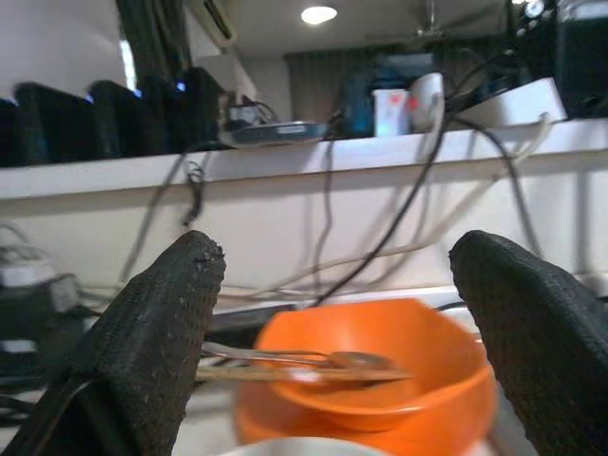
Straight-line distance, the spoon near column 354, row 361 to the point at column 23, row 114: 20.4 inches.
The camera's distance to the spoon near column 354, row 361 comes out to 13.6 inches.
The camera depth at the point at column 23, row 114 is 19.6 inches.
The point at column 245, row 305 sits 19.5 inches from the camera.
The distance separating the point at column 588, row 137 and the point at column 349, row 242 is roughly 12.2 inches.
